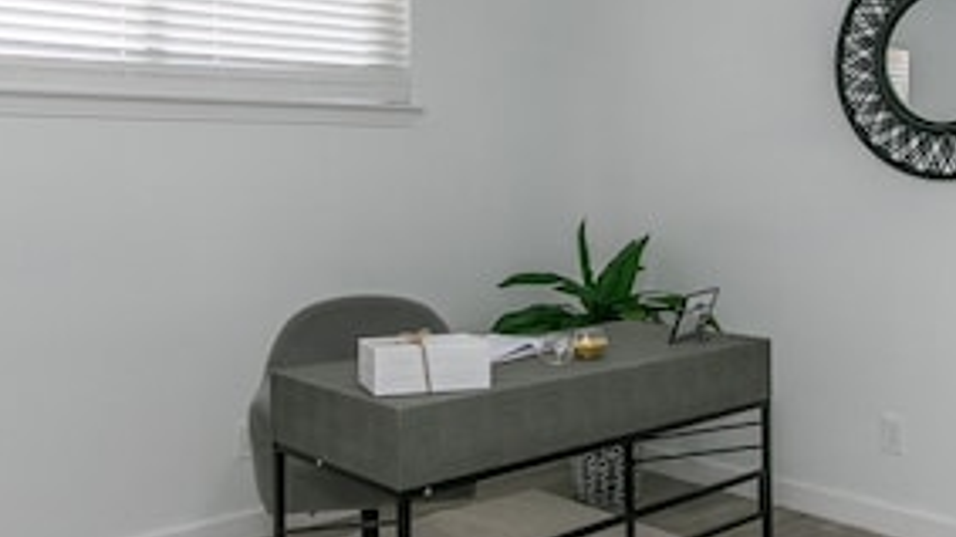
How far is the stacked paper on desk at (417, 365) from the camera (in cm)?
205.1
